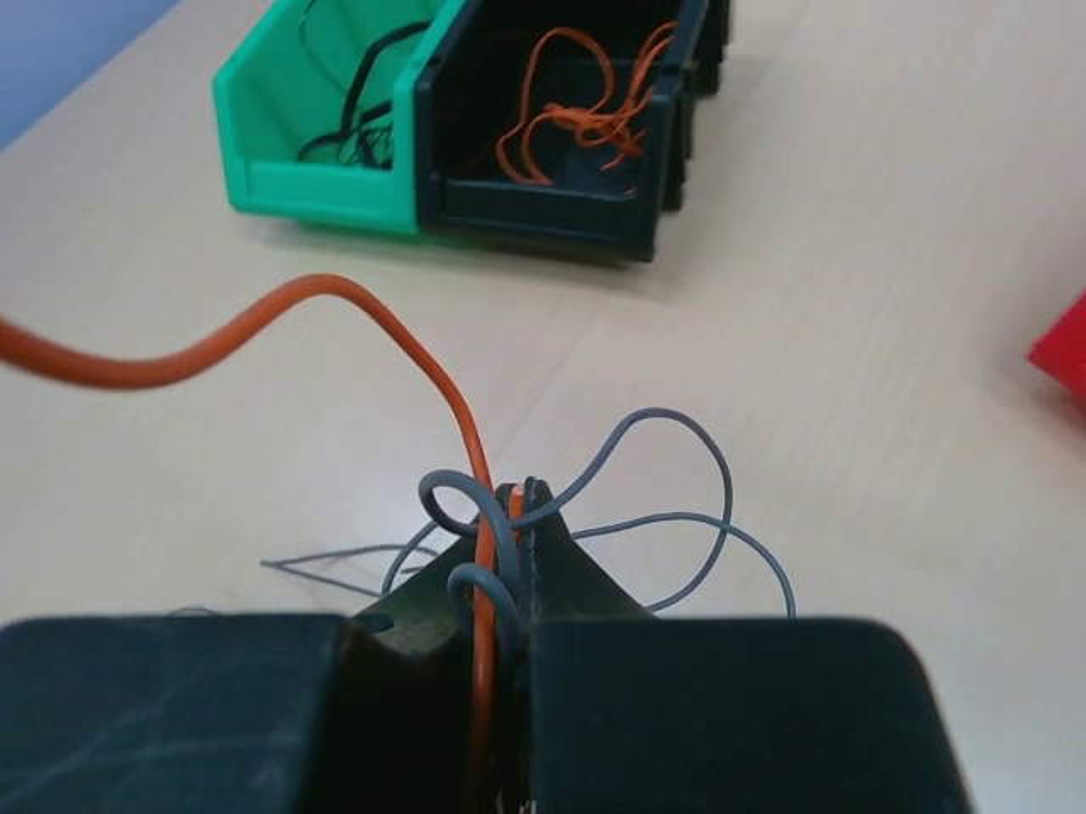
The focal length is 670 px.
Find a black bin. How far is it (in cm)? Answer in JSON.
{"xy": [598, 211], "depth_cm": 28.7}
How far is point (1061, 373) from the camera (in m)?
0.226
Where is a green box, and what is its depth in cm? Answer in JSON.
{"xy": [277, 94], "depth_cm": 36.9}
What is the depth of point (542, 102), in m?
0.386
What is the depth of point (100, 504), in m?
0.317
